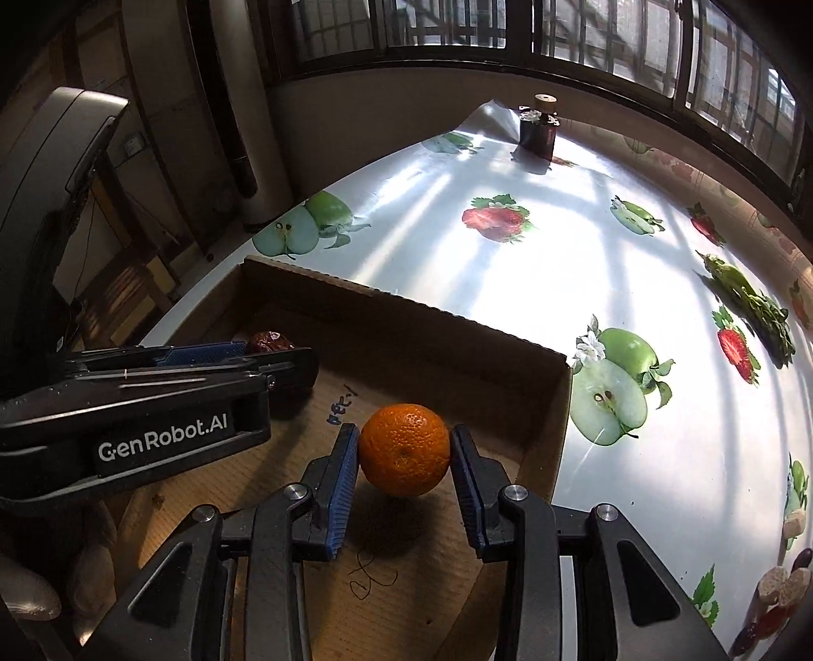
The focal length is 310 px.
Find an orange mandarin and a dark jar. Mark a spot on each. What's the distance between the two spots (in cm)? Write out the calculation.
Orange mandarin: at (405, 449), depth ≈ 11.2 cm
Dark jar: at (537, 127), depth ≈ 33.4 cm
Offset in the image plane ≈ 40.9 cm
Depth offset = 33.4 - 11.2 = 22.2 cm
Total distance = sqrt(offset in the image plane^2 + depth offset^2) = sqrt(40.9^2 + 22.2^2) = 46.5 cm
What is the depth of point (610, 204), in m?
0.278
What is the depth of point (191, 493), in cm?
12.9
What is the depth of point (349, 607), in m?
0.100
